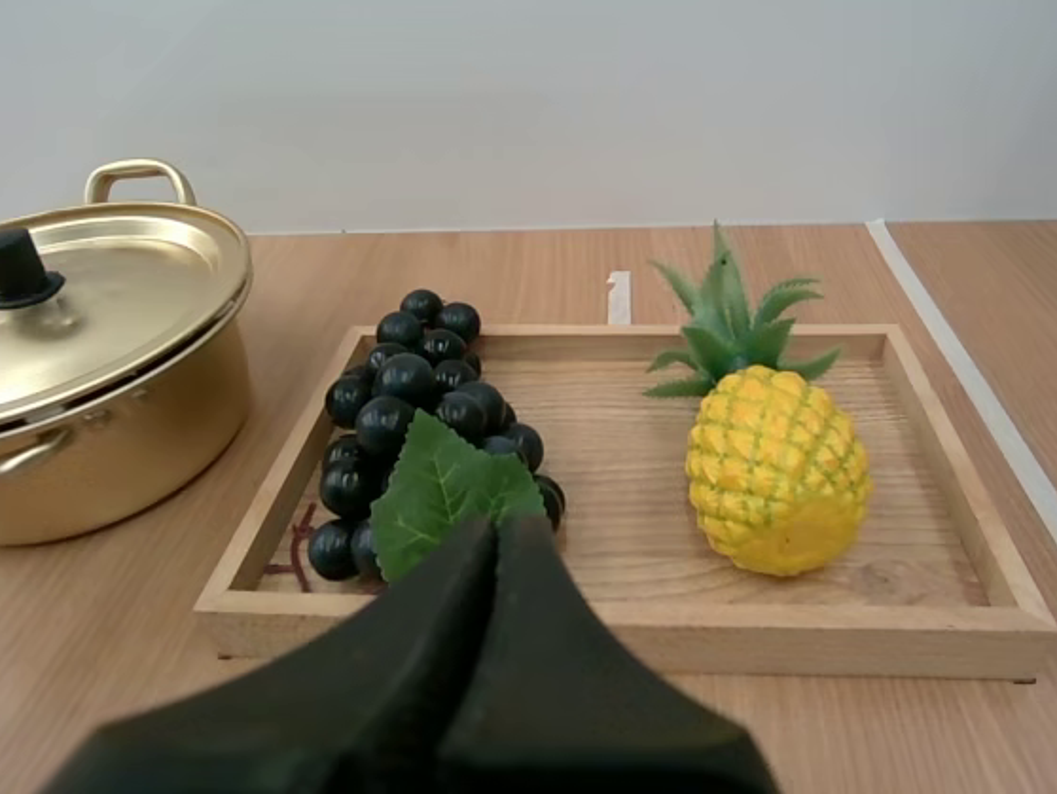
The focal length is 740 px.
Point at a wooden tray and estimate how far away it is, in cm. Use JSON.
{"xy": [932, 595], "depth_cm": 23.7}
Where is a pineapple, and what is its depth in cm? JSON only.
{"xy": [777, 457], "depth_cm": 21.6}
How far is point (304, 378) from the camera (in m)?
0.364
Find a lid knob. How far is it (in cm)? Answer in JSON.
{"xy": [10, 271], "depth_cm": 27.7}
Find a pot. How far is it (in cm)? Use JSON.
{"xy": [112, 378], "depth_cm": 24.9}
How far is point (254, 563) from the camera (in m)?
0.251
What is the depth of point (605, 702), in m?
0.060
